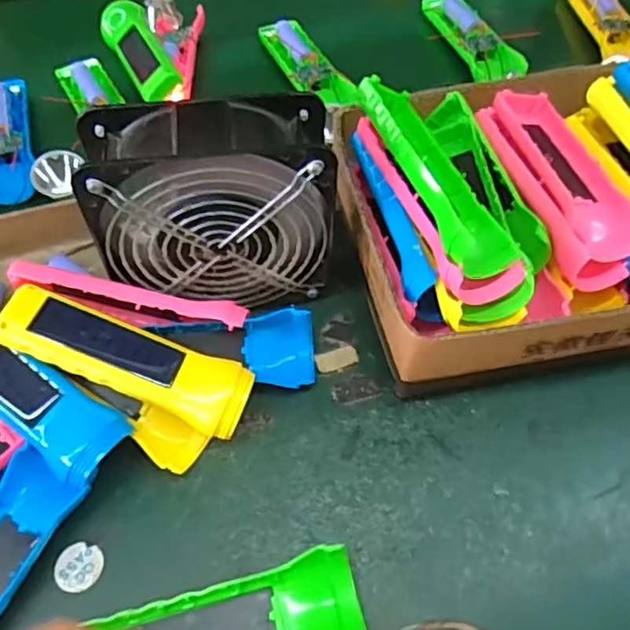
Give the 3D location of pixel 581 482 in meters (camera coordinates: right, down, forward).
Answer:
(0.168, 0.106, 0.389)

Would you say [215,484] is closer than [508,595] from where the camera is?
No

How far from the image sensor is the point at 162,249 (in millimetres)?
385

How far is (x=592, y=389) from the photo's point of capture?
427mm

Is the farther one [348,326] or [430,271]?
[348,326]

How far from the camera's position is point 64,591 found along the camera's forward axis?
35.6cm

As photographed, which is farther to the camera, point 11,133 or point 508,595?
point 11,133

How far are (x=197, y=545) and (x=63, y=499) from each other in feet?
0.273

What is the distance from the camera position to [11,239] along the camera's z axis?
47.2cm

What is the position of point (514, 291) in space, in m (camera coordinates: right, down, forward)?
(0.116, -0.014, 0.359)

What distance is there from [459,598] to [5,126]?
20.40 inches

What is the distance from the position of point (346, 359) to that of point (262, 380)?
0.063m

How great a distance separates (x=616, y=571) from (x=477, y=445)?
104mm

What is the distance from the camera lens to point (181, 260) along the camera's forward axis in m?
0.396

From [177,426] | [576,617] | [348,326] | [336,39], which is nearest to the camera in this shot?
[576,617]

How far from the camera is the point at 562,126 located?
449mm

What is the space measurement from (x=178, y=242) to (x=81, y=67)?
320 millimetres

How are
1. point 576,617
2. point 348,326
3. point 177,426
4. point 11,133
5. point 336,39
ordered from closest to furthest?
point 576,617 → point 177,426 → point 348,326 → point 11,133 → point 336,39

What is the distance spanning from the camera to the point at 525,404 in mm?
419

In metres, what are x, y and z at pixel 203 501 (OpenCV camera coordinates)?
(-0.070, 0.117, 0.385)

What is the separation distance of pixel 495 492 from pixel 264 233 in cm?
21.8

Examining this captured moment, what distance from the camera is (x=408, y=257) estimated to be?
0.386m

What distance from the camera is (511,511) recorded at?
1.243 feet
